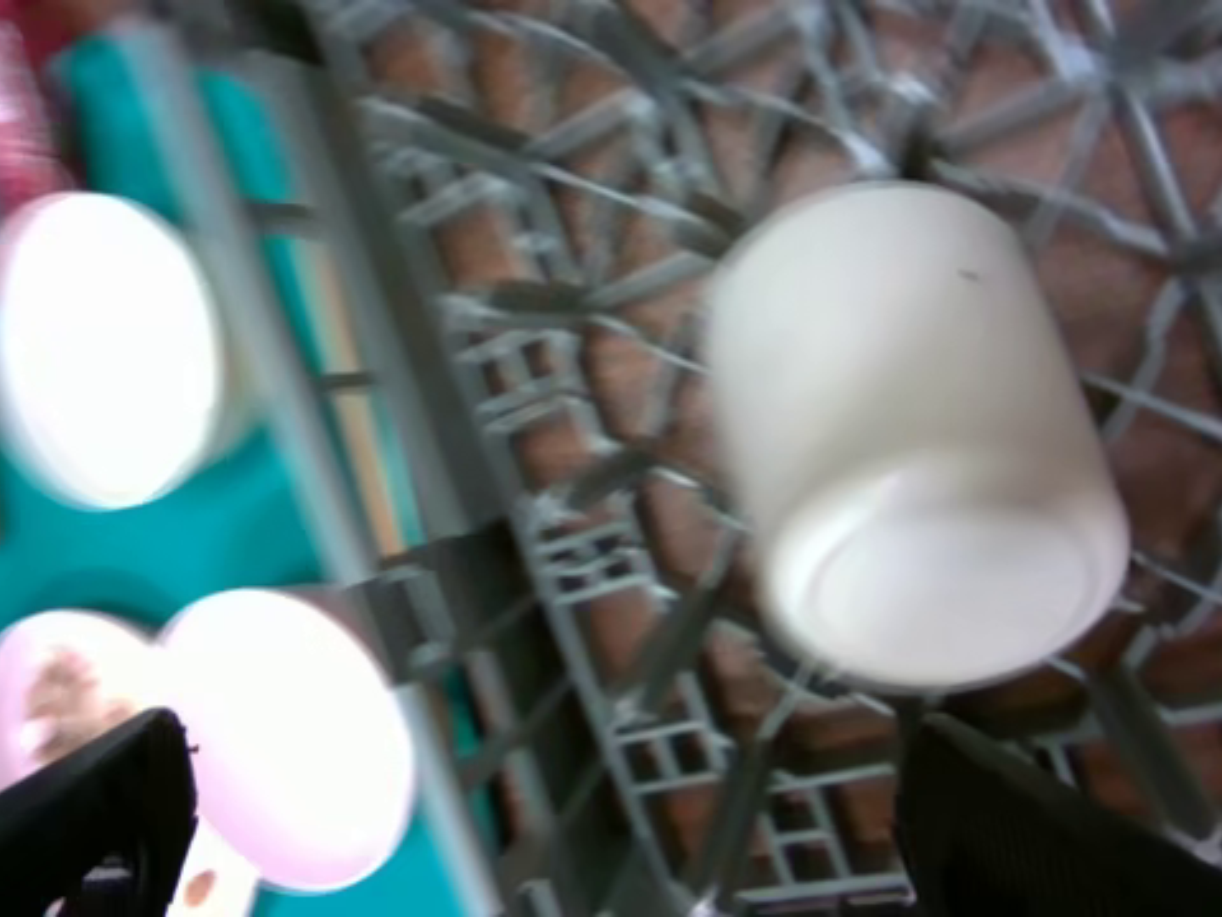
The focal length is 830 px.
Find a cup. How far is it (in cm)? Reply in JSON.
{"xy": [910, 436], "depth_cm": 12.0}
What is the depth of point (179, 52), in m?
0.220
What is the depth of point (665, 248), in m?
0.262
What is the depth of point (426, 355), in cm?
26.9
